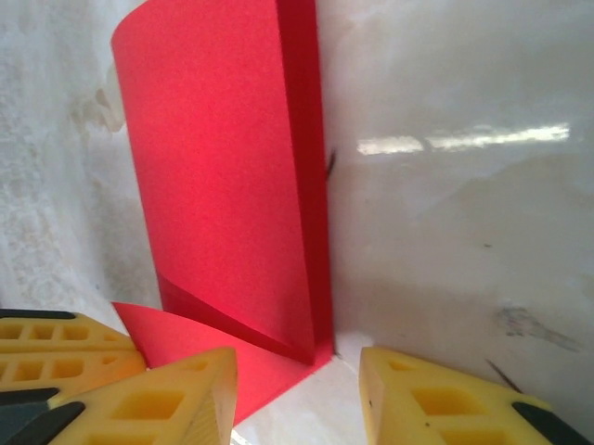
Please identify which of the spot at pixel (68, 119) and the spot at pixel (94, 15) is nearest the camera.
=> The spot at pixel (94, 15) is closer to the camera.
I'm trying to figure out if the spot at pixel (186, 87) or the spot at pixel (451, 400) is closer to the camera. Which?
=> The spot at pixel (451, 400), it seems.
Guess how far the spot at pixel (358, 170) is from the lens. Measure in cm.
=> 8.4 cm.
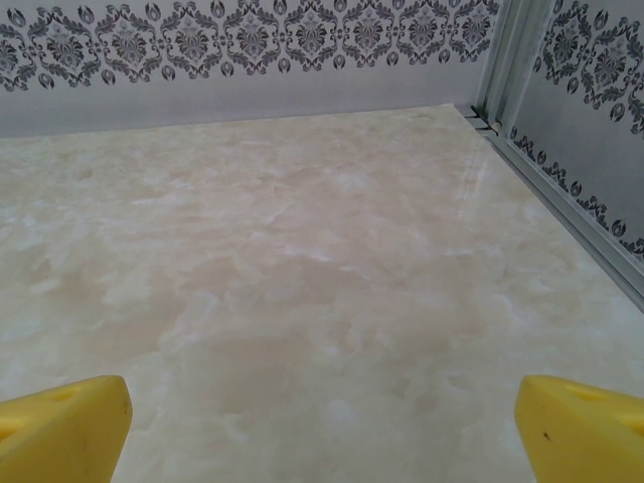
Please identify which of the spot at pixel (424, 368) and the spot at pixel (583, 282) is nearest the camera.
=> The spot at pixel (424, 368) is closer to the camera.
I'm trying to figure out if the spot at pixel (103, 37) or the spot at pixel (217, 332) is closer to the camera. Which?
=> The spot at pixel (217, 332), it seems.
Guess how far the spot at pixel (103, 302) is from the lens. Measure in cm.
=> 23.2 cm.
